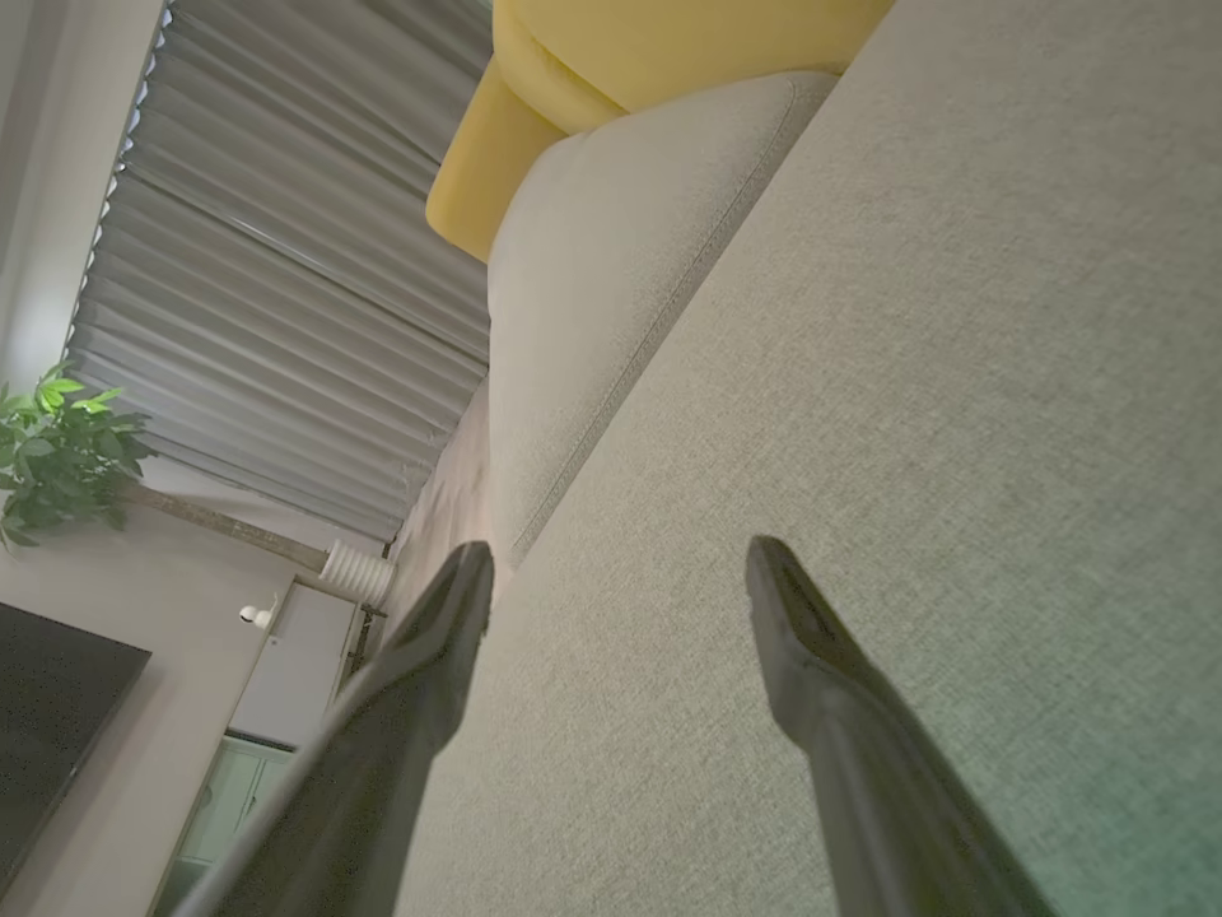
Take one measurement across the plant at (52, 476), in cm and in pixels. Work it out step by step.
True size ≈ 77.1 cm
Endpoints: (24, 545), (88, 389)
Apparent size = √((88 - 24)² + (545 - 389)²) = 169 px
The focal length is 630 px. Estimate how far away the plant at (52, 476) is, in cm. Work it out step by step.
Distance from the camera = focal length × true size / apparent size = 630 × 77.1 / 169 = 287.4 cm
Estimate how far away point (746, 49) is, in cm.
60.7
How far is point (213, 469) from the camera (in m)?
3.81
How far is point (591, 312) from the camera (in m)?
0.64
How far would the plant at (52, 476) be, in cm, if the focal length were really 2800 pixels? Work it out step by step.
Distance from the camera = focal length × true size / apparent size = 2800 × 77.1 / 169 = 1277.4 cm
